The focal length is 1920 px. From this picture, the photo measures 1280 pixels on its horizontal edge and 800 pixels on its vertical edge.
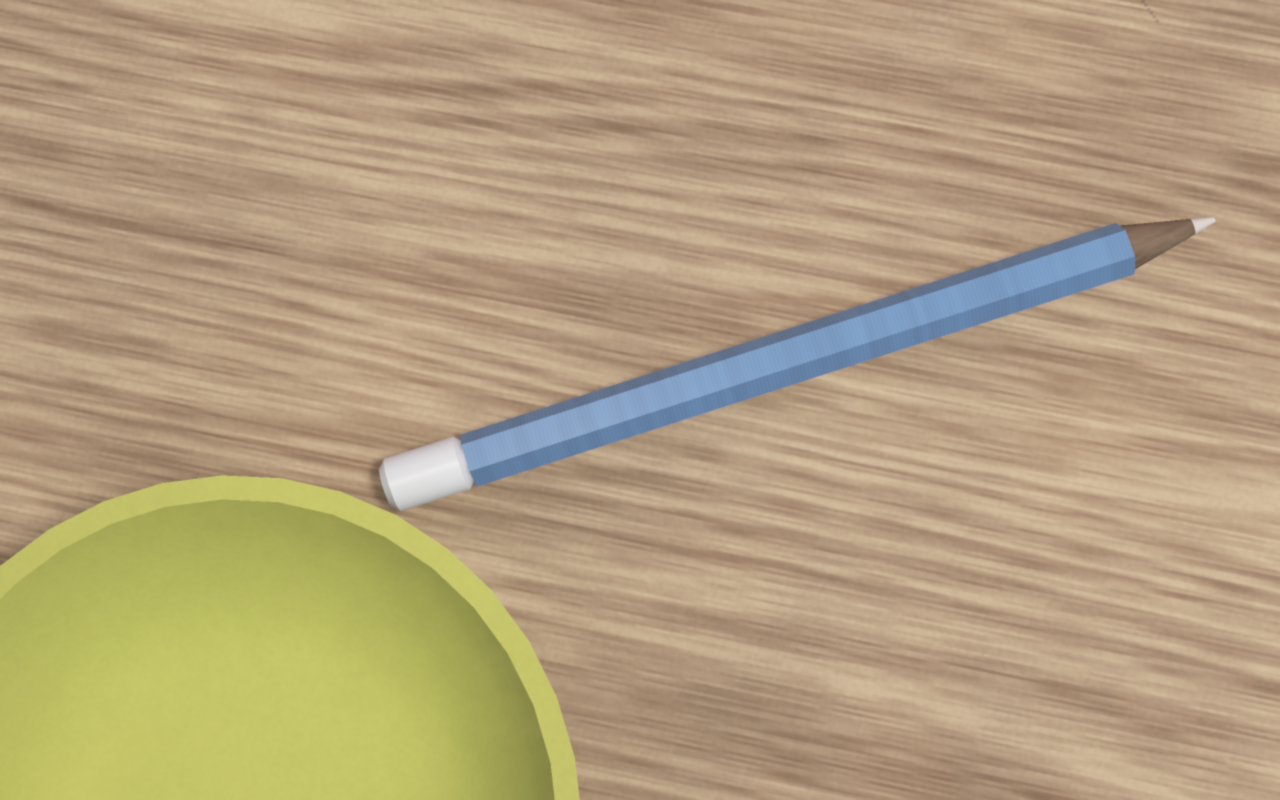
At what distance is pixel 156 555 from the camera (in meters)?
0.247

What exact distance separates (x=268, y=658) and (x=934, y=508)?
0.301ft

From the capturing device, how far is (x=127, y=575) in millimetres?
248

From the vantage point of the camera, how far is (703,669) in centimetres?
25.8

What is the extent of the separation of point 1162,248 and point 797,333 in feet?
0.165

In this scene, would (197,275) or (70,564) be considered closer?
(70,564)

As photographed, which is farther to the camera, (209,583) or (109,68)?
(109,68)

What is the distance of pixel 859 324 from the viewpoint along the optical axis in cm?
25.6

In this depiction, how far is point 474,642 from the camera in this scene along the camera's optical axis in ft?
0.793

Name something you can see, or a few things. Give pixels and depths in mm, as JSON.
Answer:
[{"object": "pencil", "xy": [777, 360], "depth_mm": 256}]

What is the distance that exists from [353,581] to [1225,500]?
116 millimetres

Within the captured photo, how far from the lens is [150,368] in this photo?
26.7 centimetres

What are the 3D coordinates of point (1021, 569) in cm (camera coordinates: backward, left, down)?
(-25.7, -5.1, 2.3)

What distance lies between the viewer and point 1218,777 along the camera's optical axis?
0.253m

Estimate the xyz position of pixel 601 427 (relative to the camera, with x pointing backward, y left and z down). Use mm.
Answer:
(-256, 5, 4)

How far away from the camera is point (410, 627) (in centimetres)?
25.0

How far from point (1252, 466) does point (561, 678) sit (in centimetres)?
9.7
